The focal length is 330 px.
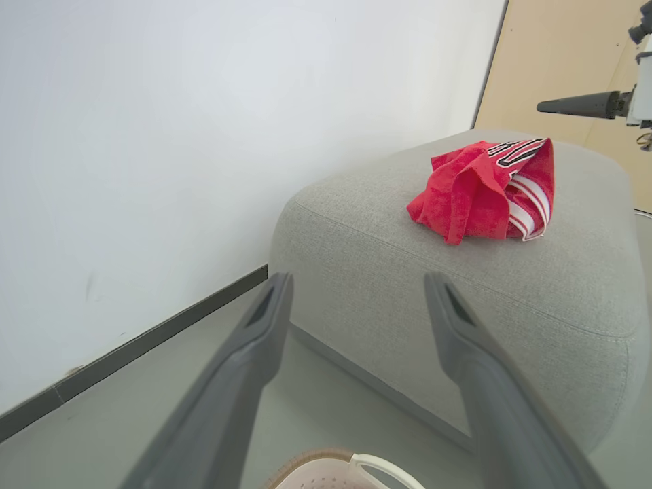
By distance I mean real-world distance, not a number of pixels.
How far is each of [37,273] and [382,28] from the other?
0.894 meters

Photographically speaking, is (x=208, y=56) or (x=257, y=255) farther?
(x=257, y=255)

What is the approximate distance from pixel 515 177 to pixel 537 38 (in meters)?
1.474

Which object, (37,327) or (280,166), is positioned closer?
(37,327)

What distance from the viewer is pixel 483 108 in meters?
1.587

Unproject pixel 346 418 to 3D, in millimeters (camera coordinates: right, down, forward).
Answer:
(37, 301, 579)

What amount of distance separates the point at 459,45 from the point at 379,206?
1.173 metres

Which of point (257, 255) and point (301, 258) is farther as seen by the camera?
point (257, 255)

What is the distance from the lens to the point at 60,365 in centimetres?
56.5

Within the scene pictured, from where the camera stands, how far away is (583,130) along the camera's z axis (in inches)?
53.75

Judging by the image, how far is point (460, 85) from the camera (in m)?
1.422

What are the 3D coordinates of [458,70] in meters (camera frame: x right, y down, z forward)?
(0.570, -0.751, 1.341)

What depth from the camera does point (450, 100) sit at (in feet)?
4.598

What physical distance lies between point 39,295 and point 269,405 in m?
0.383

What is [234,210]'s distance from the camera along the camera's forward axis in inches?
28.48

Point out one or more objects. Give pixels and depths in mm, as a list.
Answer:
- grey seat (475, 291): 378 mm

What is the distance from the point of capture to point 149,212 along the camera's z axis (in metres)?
0.580

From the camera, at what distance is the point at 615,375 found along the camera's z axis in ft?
1.032
